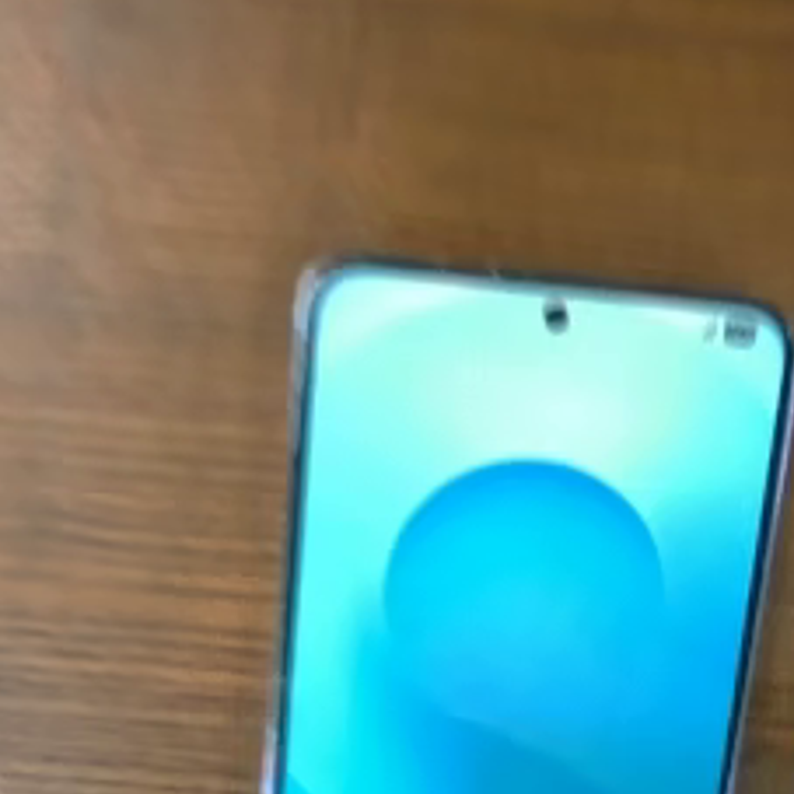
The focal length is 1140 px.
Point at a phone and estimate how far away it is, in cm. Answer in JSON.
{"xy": [547, 417], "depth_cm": 16.1}
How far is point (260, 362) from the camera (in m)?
0.166
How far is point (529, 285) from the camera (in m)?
0.162
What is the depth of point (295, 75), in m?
0.159
